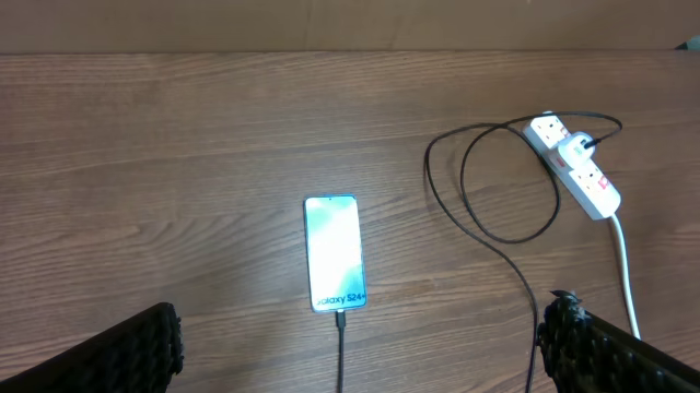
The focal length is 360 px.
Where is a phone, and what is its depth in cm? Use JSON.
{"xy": [331, 216], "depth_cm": 50.7}
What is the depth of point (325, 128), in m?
0.548
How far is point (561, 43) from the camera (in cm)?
67.8
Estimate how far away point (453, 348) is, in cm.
50.7
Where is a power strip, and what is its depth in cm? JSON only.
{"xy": [592, 189], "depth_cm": 59.8}
